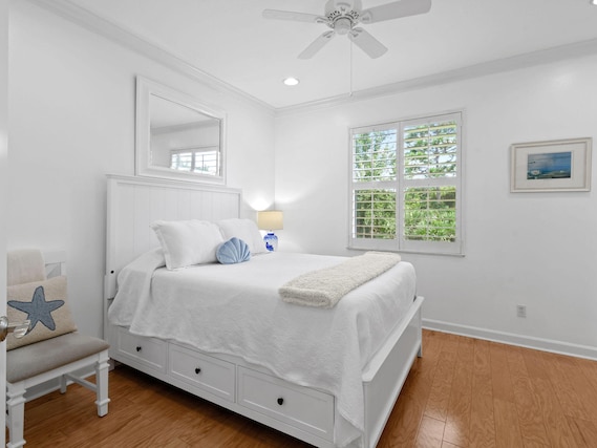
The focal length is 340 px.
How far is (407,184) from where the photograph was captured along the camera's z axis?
12.4ft

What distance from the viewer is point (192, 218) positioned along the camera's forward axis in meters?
3.32

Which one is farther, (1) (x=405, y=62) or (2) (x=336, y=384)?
(1) (x=405, y=62)

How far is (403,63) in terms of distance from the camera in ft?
10.8

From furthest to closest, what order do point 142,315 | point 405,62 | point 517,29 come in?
point 405,62, point 517,29, point 142,315

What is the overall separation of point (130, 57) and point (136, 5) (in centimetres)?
54

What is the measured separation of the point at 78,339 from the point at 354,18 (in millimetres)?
2609

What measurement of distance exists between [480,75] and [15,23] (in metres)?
3.82

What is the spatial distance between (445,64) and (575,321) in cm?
261

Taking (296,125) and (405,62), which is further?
(296,125)

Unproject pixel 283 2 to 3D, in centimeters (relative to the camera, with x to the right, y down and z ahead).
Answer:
(-11, -154, 234)

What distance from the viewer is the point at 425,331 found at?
3634 mm

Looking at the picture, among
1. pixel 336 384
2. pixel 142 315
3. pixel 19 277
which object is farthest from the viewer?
pixel 142 315

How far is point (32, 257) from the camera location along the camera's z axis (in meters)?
2.05

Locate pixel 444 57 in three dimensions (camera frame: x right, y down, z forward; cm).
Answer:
(134, -154, 317)

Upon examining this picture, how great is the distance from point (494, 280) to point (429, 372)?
4.24 feet

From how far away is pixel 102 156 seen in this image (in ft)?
8.49

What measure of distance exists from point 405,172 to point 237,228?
195 centimetres

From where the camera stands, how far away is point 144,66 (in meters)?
2.90

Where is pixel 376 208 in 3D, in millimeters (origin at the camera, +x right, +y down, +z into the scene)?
(896, -183, 3978)

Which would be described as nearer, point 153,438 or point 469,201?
point 153,438

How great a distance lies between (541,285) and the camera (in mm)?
3201

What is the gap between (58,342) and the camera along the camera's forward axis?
1873 millimetres
